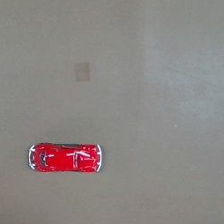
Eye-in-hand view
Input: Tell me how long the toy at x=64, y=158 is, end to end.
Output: About 5 inches.
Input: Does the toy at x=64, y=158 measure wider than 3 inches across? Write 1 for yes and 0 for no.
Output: 0
